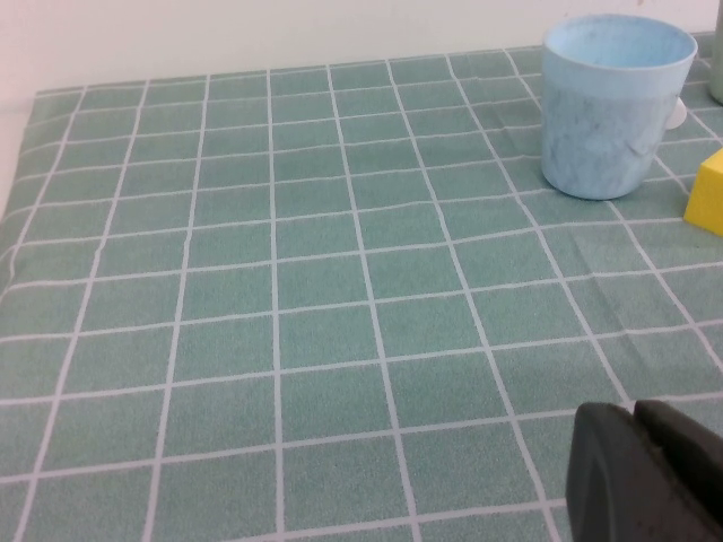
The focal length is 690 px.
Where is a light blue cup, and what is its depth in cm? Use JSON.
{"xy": [613, 68], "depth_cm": 34.3}
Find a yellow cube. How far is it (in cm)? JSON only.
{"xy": [704, 213], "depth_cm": 37.3}
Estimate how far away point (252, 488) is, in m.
0.26
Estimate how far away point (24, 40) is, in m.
0.55
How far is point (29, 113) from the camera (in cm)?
57.2
